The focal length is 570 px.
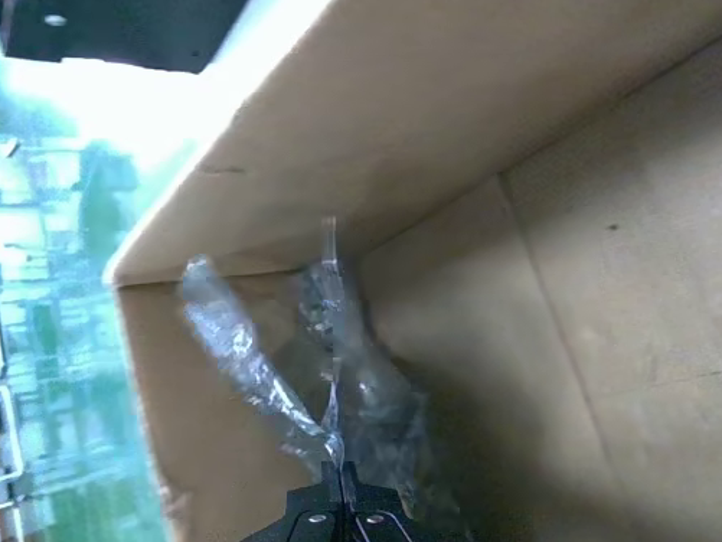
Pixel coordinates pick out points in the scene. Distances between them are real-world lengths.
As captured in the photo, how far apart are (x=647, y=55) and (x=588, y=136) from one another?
0.047m

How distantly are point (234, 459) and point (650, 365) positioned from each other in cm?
19.1

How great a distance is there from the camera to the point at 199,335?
0.914ft

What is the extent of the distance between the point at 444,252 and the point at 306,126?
0.149 meters

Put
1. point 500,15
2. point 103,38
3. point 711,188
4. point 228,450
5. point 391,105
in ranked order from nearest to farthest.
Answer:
point 500,15 < point 391,105 < point 711,188 < point 228,450 < point 103,38

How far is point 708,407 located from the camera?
22.8cm

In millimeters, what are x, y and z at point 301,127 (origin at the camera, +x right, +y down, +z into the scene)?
(-19, -47, 183)

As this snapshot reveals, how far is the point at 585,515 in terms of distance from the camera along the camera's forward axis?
0.869 ft

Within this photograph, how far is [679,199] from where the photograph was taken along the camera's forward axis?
0.231 m

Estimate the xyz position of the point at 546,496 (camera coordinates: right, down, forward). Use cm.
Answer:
(8.9, 10.9, 27.9)

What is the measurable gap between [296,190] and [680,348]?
16.6 cm

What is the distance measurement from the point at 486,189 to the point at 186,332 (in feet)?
0.547

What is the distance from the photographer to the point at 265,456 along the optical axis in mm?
282

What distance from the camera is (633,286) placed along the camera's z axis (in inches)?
9.65

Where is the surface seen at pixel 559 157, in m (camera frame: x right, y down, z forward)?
(0.090, -0.051, 0.263)

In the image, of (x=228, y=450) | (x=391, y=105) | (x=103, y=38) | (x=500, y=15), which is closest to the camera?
(x=500, y=15)

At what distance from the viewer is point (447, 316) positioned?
1.033ft

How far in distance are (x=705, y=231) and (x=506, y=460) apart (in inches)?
5.63

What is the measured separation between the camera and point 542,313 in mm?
275

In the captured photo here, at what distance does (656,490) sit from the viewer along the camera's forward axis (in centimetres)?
24.3

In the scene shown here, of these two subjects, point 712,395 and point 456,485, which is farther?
point 456,485

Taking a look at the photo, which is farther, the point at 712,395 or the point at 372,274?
the point at 372,274

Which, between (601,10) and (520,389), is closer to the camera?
(601,10)
